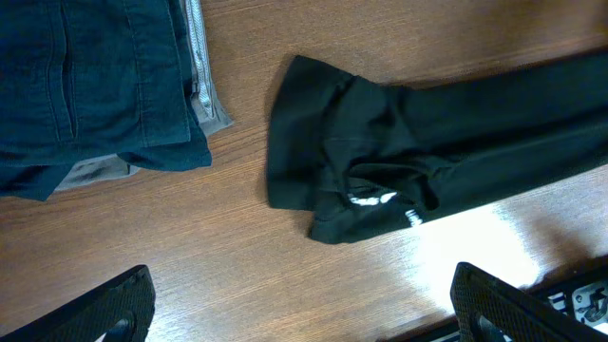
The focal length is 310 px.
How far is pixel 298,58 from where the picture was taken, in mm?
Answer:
379 mm
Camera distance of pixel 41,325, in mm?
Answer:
60 mm
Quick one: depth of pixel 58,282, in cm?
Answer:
37.5 cm
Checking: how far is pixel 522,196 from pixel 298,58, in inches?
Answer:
14.8 in
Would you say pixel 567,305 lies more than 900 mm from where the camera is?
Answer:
no
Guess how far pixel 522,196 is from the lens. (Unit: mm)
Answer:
445 mm
